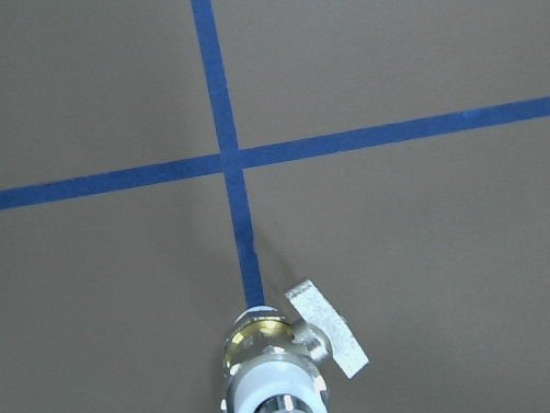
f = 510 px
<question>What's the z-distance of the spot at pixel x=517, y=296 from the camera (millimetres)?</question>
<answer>274 millimetres.</answer>
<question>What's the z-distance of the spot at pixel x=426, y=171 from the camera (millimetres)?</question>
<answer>265 millimetres.</answer>
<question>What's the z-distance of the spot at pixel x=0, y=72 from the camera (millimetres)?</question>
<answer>246 millimetres.</answer>
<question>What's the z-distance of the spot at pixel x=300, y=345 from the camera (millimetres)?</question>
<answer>210 millimetres.</answer>
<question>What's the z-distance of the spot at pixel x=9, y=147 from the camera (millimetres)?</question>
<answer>250 millimetres.</answer>
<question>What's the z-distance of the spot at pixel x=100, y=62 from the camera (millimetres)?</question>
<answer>249 millimetres.</answer>
